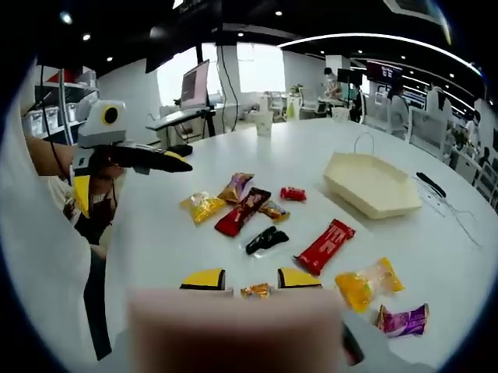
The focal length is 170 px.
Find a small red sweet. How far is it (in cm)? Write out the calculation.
Location: (289, 193)
Endpoints: (280, 192), (305, 195)
Size in the image = sqrt((305 - 280)^2 + (195 - 192)^2) = 25 px
Real size: about 3.9 cm
Depth = focal length * real size / size in the image = 170 * 3.9 / 25 = 26.5 cm
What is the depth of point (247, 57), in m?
3.653
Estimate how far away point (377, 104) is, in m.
1.213
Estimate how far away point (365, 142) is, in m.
0.494
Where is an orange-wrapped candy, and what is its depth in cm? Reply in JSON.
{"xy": [203, 205], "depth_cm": 23.3}
